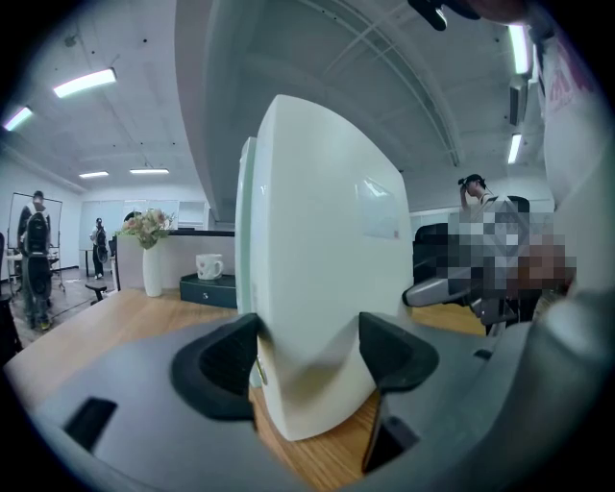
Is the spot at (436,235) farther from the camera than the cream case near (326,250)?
yes
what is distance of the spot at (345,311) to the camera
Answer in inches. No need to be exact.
Around 4 in.
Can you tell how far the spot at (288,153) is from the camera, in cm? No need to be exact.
It's 8 cm away.
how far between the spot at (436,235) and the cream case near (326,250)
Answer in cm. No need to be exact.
It's about 143 cm.
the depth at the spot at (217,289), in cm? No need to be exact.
It's 39 cm away.
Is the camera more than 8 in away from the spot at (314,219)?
no
